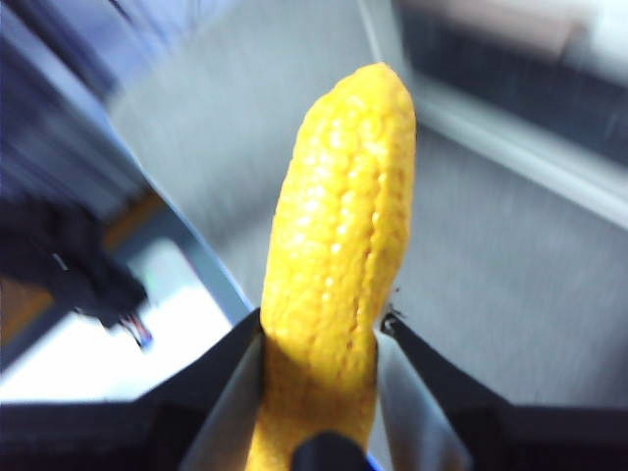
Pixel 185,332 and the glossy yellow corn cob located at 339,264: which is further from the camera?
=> pixel 185,332
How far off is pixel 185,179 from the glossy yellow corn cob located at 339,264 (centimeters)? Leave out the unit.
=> 52.0
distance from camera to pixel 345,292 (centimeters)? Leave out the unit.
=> 10.5
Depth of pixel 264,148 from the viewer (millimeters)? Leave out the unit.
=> 563
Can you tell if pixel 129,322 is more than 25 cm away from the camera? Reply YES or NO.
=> YES
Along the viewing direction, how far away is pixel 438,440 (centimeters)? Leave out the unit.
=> 8.0
